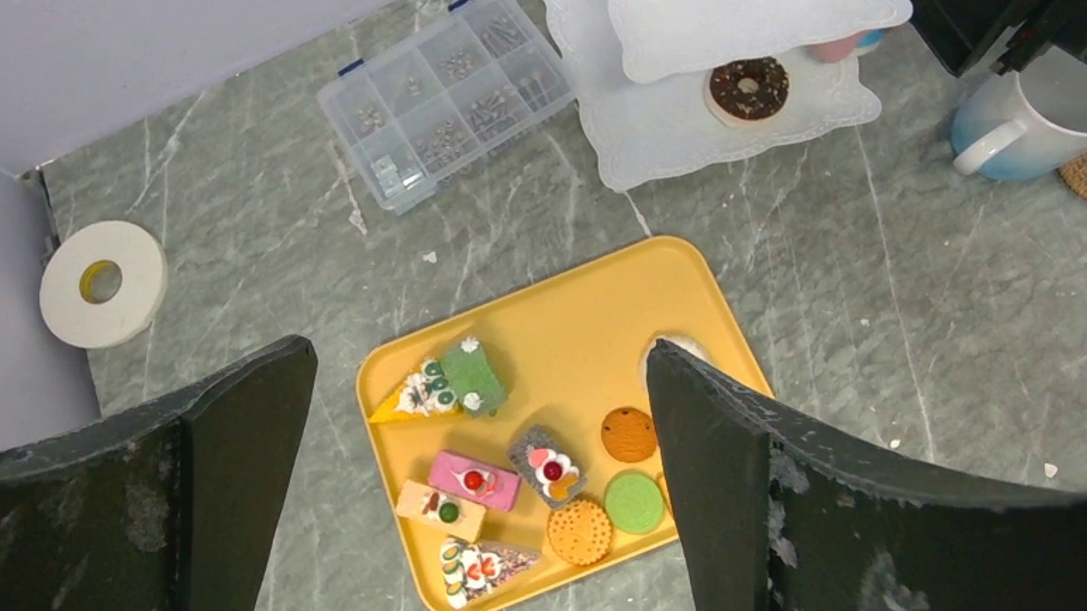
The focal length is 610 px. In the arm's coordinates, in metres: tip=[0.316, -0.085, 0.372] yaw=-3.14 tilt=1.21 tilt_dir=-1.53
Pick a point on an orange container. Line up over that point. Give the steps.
Orange container: at (568, 332)
Spot straight below the gripper: (537, 434)
Offset right in the image ≈ 0.024 m
Offset up in the image ≈ 0.085 m
Image right, in the arm's axes = (cos(yaw), sin(yaw)) = (cos(-3.14), sin(-3.14)) = (-1.000, -0.002)
Image up, in the arm's axes = (-sin(yaw), cos(yaw)) = (0.002, -1.000)
Move = offset right * image right + offset up * image up = 0.024 * (-1.000, -0.002) + 0.085 * (0.002, -1.000) = (-0.024, -0.085) m
Target = tip + move = (0.316, -0.085) + (-0.024, -0.085) = (0.292, -0.170) m
Distance to move = sqrt((-0.024)^2 + (-0.085)^2) = 0.088 m
Lined up before moving (within 0.02 m)? 0.088 >= 0.02, so no
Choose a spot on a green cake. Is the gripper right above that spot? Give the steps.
Green cake: at (476, 386)
Spot straight below the gripper: (537, 434)
Offset right in the image ≈ -0.046 m
Offset up in the image ≈ 0.035 m
Image right, in the arm's axes = (cos(yaw), sin(yaw)) = (cos(-3.14), sin(-3.14)) = (-1.000, -0.002)
Image up, in the arm's axes = (-sin(yaw), cos(yaw)) = (0.002, -1.000)
Move = offset right * image right + offset up * image up = -0.046 * (-1.000, -0.002) + 0.035 * (0.002, -1.000) = (0.046, -0.035) m
Target = tip + move = (0.316, -0.085) + (0.046, -0.035) = (0.362, -0.120) m
Distance to move = sqrt(0.046^2 + (-0.035)^2) = 0.058 m
Lined up (within 0.02 m)? 0.058 >= 0.02, so no
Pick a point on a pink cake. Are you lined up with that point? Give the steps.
Pink cake: at (480, 483)
Spot straight below the gripper: (537, 434)
Offset right in the image ≈ -0.042 m
Offset up in the image ≈ -0.035 m
Image right, in the arm's axes = (cos(yaw), sin(yaw)) = (cos(-3.14), sin(-3.14)) = (-1.000, -0.002)
Image up, in the arm's axes = (-sin(yaw), cos(yaw)) = (0.002, -1.000)
Move = offset right * image right + offset up * image up = -0.042 * (-1.000, -0.002) + (-0.035) * (0.002, -1.000) = (0.042, 0.035) m
Target = tip + move = (0.316, -0.085) + (0.042, 0.035) = (0.358, -0.050) m
Distance to move = sqrt(0.042^2 + 0.035^2) = 0.055 m
Lined up (within 0.02 m)? 0.055 >= 0.02, so no
